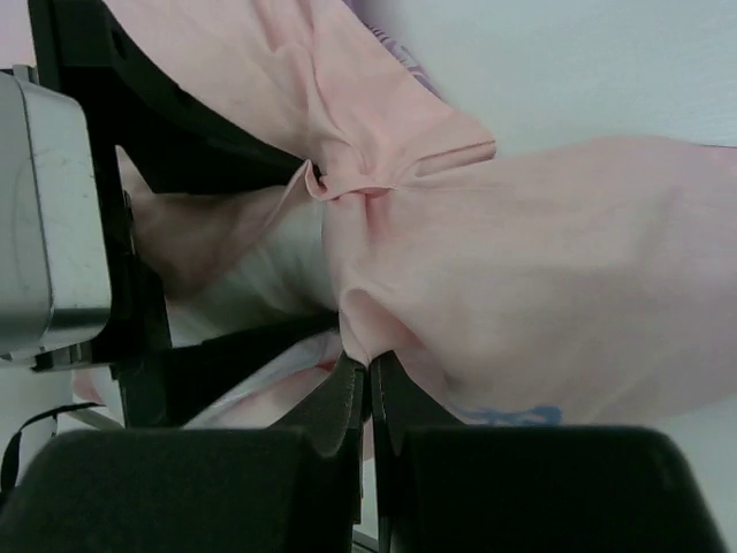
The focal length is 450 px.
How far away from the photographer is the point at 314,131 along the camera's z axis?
0.635 feet

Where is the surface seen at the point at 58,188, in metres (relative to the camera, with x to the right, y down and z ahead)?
(-0.076, -0.022, 0.108)

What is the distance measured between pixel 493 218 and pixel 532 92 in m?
0.112

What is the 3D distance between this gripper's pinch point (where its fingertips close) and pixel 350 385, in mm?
46

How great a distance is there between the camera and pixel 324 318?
18.8cm

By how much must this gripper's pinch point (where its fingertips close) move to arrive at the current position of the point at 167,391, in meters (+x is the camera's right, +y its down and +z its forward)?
(-0.057, 0.008, -0.020)

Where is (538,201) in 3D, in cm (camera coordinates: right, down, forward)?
(6.6, -3.2, 18.2)

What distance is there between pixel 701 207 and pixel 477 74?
0.474ft

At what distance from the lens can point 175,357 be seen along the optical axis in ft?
0.439

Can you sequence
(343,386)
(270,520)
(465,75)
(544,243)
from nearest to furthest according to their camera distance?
(270,520) < (343,386) < (544,243) < (465,75)

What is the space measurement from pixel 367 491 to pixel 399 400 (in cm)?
2.3

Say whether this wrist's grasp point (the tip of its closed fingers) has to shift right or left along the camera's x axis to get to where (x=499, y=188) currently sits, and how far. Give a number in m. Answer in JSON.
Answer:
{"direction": "right", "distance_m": 0.052}

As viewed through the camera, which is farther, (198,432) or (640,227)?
(640,227)

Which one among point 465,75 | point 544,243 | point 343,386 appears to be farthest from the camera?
point 465,75

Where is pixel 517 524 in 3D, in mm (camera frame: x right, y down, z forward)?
(10, 16, 30)

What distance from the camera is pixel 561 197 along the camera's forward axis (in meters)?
0.183

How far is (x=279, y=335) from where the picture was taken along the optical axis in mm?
173

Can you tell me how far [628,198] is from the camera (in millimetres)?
185

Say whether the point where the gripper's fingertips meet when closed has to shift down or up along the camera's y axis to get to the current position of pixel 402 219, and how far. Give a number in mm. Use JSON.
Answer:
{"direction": "up", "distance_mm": 46}

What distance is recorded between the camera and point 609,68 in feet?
0.730

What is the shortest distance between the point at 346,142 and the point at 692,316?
157 mm

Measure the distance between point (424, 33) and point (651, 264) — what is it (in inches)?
8.10

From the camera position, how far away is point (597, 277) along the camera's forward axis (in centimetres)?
17.5

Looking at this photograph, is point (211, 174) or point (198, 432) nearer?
point (198, 432)

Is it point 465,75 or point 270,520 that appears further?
point 465,75

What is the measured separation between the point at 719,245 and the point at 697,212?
0.62 inches

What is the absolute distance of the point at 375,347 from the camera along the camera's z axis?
0.132 meters
